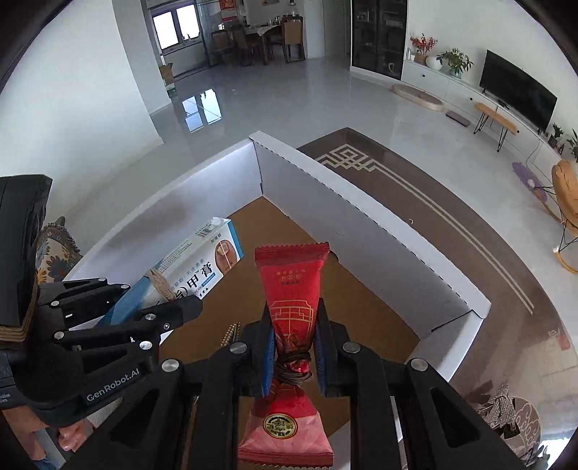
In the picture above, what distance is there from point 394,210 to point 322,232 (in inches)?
5.07

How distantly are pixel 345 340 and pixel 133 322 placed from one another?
12.0 centimetres

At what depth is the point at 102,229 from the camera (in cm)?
107.1

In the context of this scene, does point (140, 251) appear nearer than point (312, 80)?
Yes

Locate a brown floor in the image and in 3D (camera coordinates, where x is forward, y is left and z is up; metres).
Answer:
[412,206], at (0.302, -0.183, 0.063)

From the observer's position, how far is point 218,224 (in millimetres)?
178

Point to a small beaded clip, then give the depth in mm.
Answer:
[229, 331], 227 mm

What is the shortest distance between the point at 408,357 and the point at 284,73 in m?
3.39

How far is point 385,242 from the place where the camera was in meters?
0.17

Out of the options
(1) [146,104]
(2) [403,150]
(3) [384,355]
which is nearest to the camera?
(3) [384,355]

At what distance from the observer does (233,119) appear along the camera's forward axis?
165.8 centimetres

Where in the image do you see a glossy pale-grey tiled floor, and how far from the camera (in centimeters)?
(289, 94), 188.9 centimeters

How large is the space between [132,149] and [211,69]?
3.49 meters

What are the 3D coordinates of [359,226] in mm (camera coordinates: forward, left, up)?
(189, -59, 18)

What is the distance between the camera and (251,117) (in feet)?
5.40

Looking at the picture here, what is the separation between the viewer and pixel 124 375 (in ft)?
0.24

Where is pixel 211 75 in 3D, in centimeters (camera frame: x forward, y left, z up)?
(291.2, 146.3, 310.9)

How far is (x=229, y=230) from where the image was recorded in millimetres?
182

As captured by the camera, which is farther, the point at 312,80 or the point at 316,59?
the point at 316,59

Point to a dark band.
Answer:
(293, 368)

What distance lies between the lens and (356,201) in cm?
18.1
